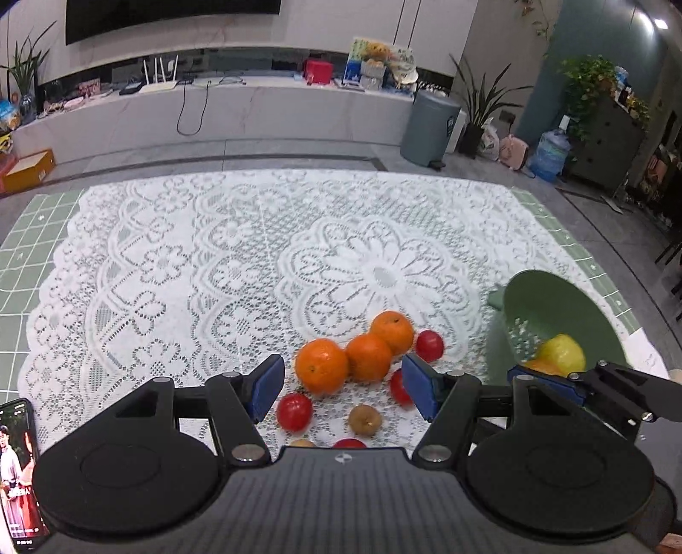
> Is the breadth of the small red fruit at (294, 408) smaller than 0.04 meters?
yes
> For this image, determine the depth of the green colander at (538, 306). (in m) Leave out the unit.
0.356
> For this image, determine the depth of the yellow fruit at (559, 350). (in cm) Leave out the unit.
28.6
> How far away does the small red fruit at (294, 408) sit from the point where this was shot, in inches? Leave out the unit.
9.3
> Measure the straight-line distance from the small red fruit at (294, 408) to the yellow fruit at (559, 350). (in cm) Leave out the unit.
28.3
